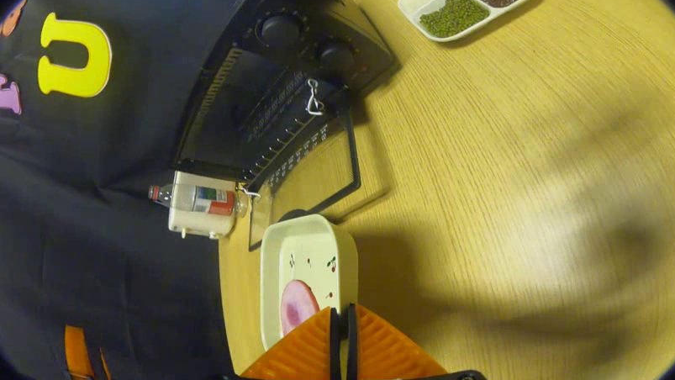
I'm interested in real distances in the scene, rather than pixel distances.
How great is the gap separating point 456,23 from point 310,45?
0.145m

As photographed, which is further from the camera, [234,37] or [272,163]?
[272,163]

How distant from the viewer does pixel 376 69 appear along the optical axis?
0.258 m

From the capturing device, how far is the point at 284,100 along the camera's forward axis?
1.203ft

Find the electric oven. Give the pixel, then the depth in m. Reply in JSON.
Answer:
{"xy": [277, 87], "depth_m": 0.370}

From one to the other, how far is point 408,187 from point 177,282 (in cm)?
118.0

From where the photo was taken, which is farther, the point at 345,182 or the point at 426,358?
the point at 345,182

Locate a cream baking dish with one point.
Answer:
(306, 271)

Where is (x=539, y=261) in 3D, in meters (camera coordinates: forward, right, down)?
(0.131, 0.129, 0.050)

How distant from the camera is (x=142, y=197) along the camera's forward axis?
942 mm

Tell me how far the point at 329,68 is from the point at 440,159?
144 millimetres

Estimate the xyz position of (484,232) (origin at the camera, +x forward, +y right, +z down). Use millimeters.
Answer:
(169, 104, 34)

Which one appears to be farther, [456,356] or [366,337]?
[456,356]

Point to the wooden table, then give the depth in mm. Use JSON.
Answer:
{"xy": [537, 166], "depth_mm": 144}

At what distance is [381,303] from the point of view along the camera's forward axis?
22.8 centimetres

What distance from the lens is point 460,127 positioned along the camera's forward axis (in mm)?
200

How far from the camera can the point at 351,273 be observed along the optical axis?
0.471 ft

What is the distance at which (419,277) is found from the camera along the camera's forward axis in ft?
0.670

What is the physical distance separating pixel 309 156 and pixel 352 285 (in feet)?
0.658

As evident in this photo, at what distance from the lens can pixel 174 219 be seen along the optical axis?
1.826 feet
